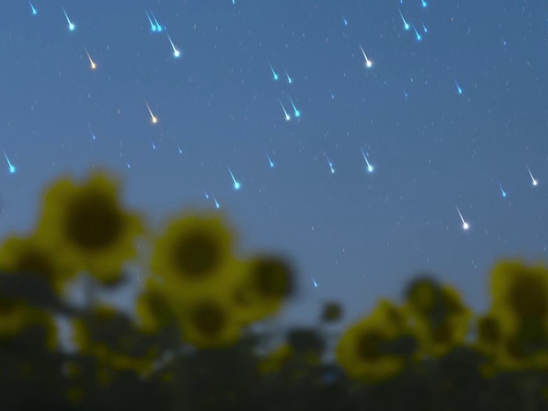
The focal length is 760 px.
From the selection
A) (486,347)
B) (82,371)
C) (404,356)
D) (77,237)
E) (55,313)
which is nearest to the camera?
(55,313)

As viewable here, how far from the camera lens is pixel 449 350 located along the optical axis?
195 centimetres

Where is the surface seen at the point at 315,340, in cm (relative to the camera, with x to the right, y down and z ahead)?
(6, 21, 116)

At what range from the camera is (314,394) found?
4.25 ft

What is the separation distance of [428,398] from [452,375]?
0.56 feet

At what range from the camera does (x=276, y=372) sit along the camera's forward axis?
130cm

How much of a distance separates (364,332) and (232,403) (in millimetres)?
1185

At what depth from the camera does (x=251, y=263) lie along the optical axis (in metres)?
1.31

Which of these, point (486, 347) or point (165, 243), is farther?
point (486, 347)

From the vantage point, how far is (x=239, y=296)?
4.35ft

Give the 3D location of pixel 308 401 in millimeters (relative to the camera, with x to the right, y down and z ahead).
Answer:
(59, 330, 1268)

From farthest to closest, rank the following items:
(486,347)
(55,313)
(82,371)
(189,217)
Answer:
(486,347), (189,217), (82,371), (55,313)

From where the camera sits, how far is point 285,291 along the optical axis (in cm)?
132

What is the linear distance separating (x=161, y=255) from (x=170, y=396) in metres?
0.32

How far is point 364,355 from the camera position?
2102mm

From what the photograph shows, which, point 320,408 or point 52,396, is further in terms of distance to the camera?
point 320,408

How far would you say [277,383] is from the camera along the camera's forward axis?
123cm

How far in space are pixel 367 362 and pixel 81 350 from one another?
1.25 meters

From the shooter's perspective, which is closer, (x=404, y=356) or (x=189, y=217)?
(x=189, y=217)

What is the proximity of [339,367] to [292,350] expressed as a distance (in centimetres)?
25

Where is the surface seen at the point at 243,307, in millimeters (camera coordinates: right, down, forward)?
(-52, 179, 1327)

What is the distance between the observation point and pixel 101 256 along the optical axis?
3.62 feet

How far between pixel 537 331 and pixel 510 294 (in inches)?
15.7
